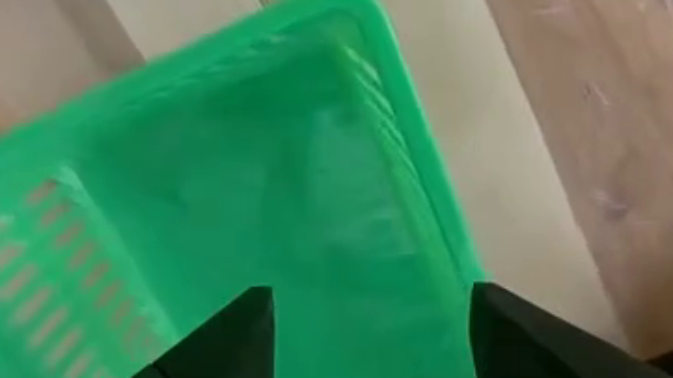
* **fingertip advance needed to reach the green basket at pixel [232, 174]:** 0.08 m
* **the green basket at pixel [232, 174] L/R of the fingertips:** Left
